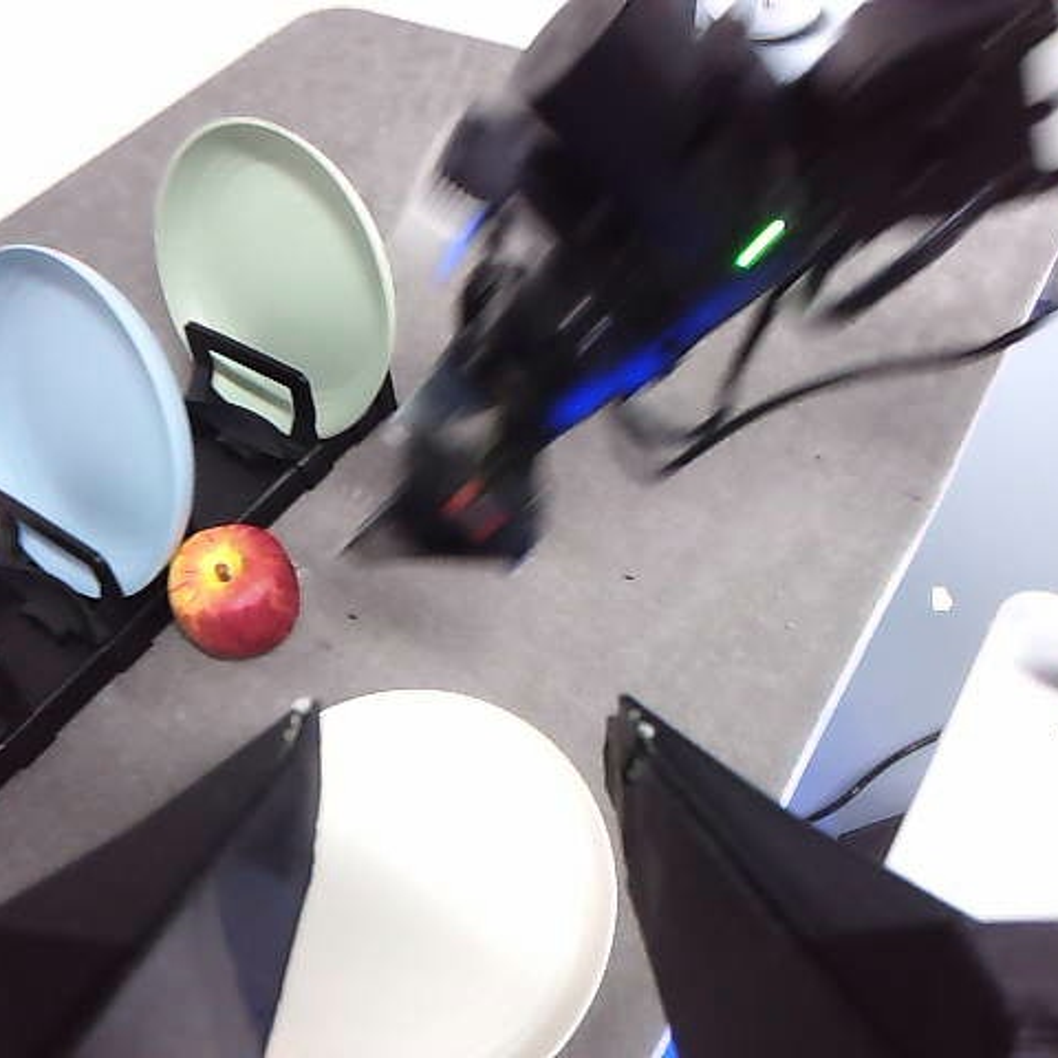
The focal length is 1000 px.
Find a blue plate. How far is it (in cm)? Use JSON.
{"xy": [73, 419], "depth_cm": 57.2}
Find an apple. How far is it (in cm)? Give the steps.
Pixel: (234, 594)
Edges: (234, 523), (234, 660)
Apparent span = 660 - 523 = 137 px
Physical span: about 7.7 cm
Depth = focal length * physical span / apparent span = 1000 * 7.7 / 137 = 56.2 cm
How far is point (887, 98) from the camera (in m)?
0.297
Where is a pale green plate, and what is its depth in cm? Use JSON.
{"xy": [274, 252], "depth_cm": 64.1}
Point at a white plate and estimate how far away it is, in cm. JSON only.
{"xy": [439, 871], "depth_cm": 49.1}
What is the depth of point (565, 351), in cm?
35.7
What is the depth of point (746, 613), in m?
0.577
